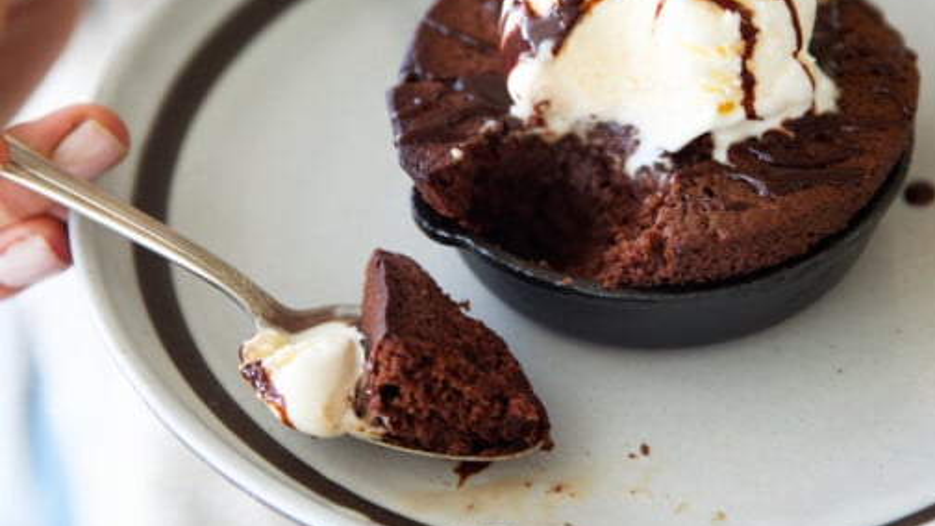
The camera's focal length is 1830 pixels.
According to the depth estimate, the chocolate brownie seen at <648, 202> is 33.1 cm from the camera.
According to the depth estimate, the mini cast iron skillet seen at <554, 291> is 32.7 cm from the camera.
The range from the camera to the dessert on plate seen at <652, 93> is 33.0 cm.
